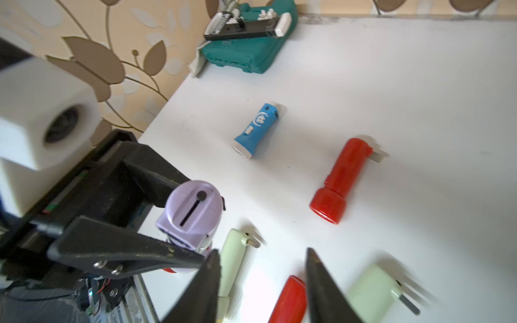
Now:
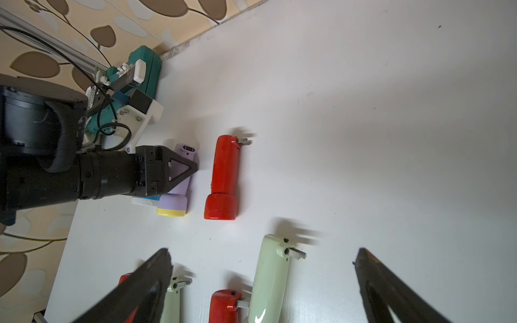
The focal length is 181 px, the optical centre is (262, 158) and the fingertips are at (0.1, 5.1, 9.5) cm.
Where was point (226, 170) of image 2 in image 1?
[349, 174]
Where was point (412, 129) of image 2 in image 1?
out of view
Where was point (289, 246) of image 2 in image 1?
[403, 293]
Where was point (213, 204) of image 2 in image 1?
[328, 200]
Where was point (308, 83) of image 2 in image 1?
[489, 142]
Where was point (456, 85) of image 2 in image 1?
out of view
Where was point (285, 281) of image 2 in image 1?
[380, 319]
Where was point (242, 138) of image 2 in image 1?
[375, 152]
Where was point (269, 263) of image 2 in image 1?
[377, 297]
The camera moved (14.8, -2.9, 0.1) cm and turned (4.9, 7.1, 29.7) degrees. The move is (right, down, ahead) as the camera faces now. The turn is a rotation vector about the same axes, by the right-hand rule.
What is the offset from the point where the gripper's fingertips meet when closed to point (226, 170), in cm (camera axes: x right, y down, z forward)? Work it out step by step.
Match in image 1: (349, 174)
Lens distortion: small
With the camera's turn undone = (349, 174) rotated by (-4.9, -7.1, -29.7) degrees = (324, 150)
Shift in x = 324 − 226 = 98 px
Pixels from centre = 324 − 262 = 62 px
Depth = (focal length × move right − pixels from centre × move ahead) ÷ shift = (181 × 14.8 − 62 × 0.1) ÷ 98 = (2678.8 − 6.2) ÷ 98 = 2672.6 ÷ 98 = 27.3 cm
Right of the camera = (x − centre x) × depth ÷ focal length = (226 − 262) × 27.3 ÷ 181 = -5.4 cm
Down from the camera = (y − centre y) × depth ÷ focal length = (170 − 158) × 27.3 ÷ 181 = 1.8 cm
From the fingertips = (right, down, depth) − fingertips = (-5.4, 1.8, 27.3) − (0.1, 5.1, 9.5) = (-5.5, -3.3, 17.8) cm
Between the fingers? no
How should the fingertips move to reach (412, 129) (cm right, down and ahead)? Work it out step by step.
Match in image 1: out of view, so can't triangulate
Depth ≈ 19.6 cm
Right of the camera ≈ 16.2 cm
Down from the camera ≈ -2.9 cm
From the fingertips = (right, down, depth) − fingertips = (16.2, -2.9, 19.6) − (0.1, 5.1, 9.5) = (16.1, -8.0, 10.1) cm
Between the fingers? no
